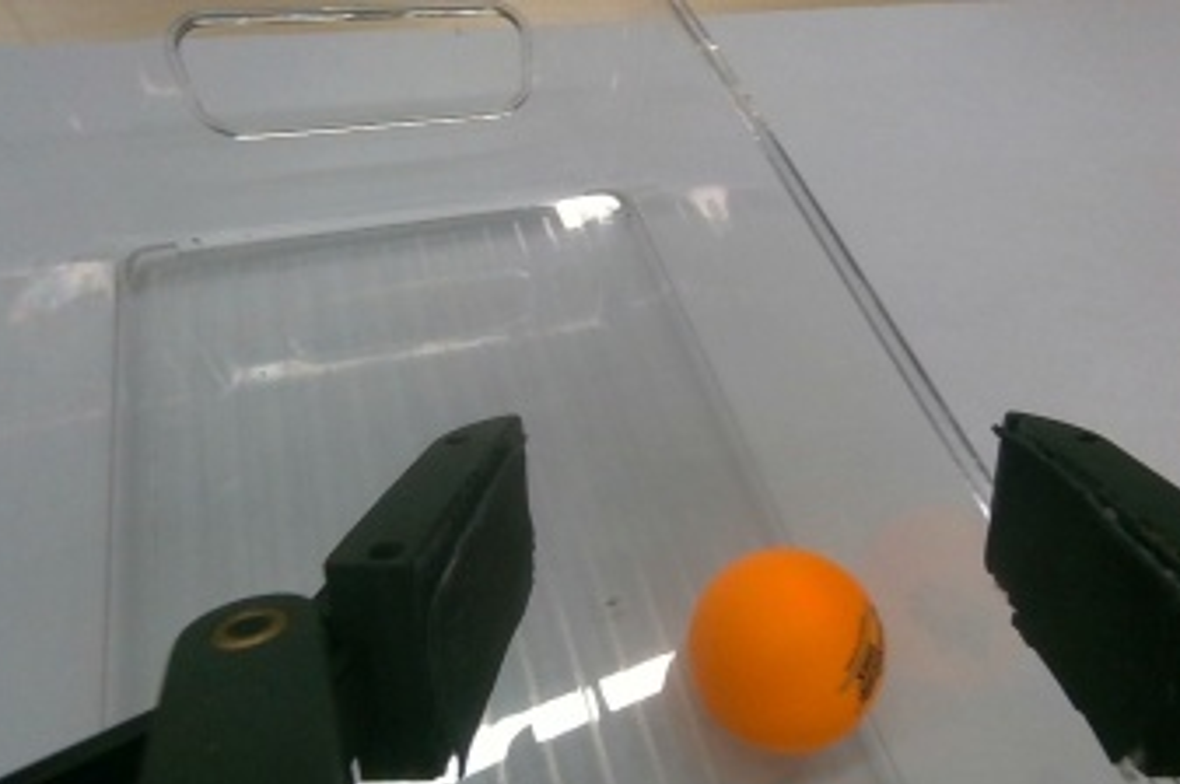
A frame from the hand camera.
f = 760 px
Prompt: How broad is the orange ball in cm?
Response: 3.8 cm.

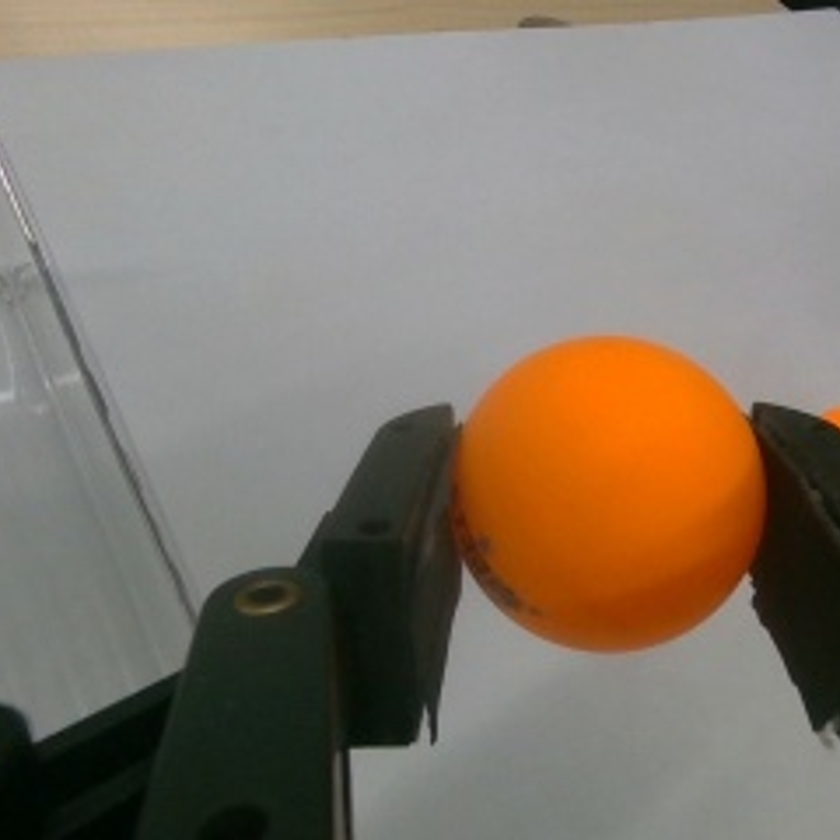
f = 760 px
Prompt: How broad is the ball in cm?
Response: 3.2 cm.

